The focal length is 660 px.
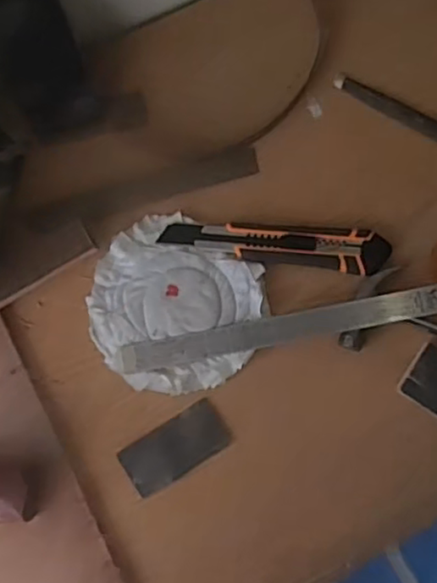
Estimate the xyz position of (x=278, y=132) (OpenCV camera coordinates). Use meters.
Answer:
(0.064, -0.170, 0.697)

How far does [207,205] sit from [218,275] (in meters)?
0.07

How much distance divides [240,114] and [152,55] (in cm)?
12.1

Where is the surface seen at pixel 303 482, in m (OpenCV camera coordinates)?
(0.084, 0.187, 0.654)

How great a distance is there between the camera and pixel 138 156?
2.261ft

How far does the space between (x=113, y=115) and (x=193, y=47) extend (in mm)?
117

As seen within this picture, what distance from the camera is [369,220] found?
675mm

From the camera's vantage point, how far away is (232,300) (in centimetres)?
66.8

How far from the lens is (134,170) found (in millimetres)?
683

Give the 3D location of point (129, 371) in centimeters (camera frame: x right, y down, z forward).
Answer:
(-8.7, 7.9, 66.8)

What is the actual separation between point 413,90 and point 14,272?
0.46 metres

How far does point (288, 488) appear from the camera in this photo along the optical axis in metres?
0.66

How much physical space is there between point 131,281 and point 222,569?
0.957ft

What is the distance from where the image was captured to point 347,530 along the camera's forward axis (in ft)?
2.11

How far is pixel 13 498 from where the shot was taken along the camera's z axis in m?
0.64

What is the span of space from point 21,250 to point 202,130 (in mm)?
222

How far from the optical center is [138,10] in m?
0.69

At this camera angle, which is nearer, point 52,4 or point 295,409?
point 52,4

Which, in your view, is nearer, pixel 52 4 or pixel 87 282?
pixel 52 4

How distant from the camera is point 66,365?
67.5 centimetres
